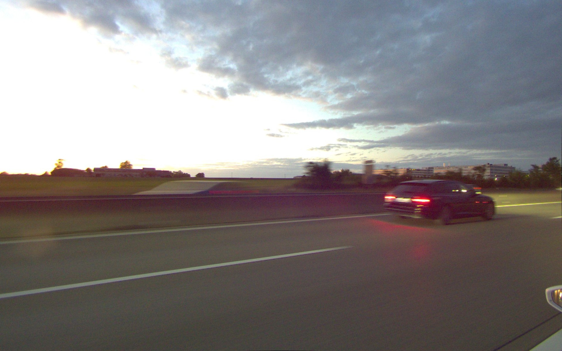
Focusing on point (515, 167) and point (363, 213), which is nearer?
point (363, 213)

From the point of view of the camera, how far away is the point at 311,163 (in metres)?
41.3

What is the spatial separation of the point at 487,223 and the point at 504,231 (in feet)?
5.99

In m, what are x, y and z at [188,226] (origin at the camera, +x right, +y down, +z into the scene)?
(-2.78, 1.38, 8.42)

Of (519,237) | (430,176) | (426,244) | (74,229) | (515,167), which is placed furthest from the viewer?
(515,167)

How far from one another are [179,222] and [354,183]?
39456mm

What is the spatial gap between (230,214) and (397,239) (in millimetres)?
5067

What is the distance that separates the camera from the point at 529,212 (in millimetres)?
13701

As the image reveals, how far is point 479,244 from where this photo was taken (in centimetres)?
682

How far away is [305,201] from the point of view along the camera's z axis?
10985 mm

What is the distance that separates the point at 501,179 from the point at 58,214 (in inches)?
3398

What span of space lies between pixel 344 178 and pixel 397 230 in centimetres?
3638

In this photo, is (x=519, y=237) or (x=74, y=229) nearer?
(x=74, y=229)

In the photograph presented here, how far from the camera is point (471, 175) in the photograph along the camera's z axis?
63.5m

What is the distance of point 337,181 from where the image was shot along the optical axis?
4339 centimetres

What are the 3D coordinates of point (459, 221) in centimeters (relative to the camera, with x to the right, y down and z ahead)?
(613, 147, 1003)

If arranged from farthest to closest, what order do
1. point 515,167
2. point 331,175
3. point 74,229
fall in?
point 515,167
point 331,175
point 74,229

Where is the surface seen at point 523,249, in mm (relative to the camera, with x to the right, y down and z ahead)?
(5209, 1508, 6239)

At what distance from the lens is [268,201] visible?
10.1 meters

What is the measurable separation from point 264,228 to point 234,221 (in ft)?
4.65

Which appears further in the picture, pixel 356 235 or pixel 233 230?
pixel 233 230

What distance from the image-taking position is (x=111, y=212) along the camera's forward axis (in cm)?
775

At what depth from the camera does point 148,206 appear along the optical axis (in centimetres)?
819
